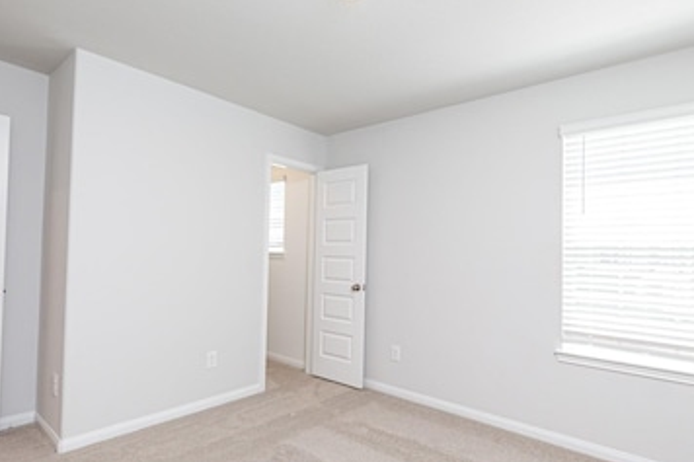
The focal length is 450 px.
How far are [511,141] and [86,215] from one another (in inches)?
117

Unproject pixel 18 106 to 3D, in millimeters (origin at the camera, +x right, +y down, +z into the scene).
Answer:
(-2284, -854, 3078)

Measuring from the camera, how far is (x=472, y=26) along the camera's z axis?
250 centimetres

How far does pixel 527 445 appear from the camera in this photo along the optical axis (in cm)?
294

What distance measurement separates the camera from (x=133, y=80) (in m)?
3.09

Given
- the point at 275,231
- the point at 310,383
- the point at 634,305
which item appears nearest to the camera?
the point at 634,305

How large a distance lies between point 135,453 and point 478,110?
3.40 m

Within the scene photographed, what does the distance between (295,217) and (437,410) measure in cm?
270

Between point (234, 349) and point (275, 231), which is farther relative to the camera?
point (275, 231)

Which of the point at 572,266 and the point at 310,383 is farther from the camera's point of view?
the point at 310,383

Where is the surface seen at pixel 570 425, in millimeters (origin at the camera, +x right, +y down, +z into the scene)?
(1470, 1300, 2933)

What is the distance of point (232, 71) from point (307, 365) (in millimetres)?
2967

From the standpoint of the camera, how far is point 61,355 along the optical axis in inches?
107

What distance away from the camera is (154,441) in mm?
2809

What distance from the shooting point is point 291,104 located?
12.3ft

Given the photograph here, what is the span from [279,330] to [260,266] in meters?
1.56

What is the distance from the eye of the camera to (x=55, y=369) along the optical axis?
9.18ft

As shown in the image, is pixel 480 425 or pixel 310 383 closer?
pixel 480 425

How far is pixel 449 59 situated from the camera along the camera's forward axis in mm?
2905

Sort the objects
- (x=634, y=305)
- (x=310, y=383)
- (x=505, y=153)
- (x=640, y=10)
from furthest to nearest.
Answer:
1. (x=310, y=383)
2. (x=505, y=153)
3. (x=634, y=305)
4. (x=640, y=10)

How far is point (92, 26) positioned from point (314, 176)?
2.55 m

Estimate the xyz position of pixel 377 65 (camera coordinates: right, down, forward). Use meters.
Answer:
(0.19, -1.07, 2.99)

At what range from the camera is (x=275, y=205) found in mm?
5566
